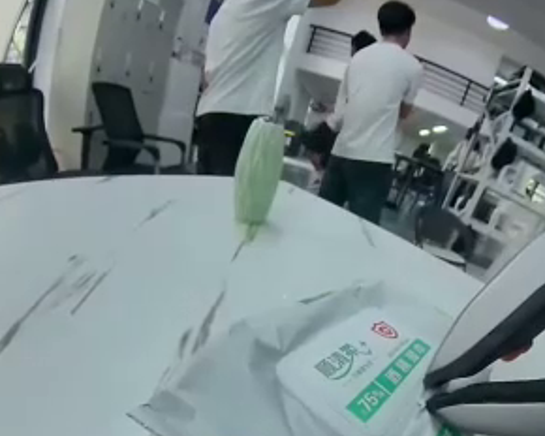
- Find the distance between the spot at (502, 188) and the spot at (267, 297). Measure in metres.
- Approx. 2.618 meters
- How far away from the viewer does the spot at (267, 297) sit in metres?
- Approx. 0.230 meters
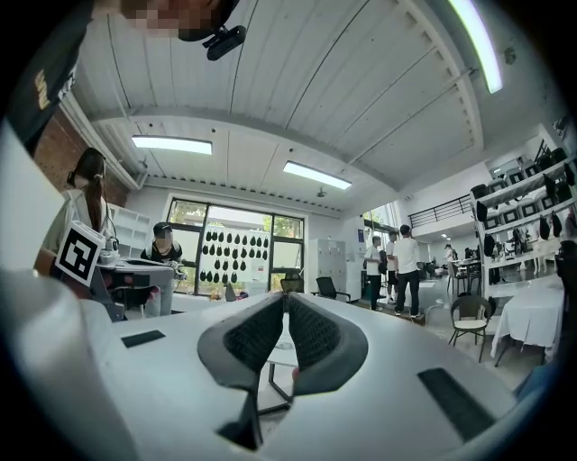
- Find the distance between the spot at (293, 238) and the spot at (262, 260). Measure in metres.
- Approx. 1.279 meters
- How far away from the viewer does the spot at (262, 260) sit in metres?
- Approx. 2.763 meters
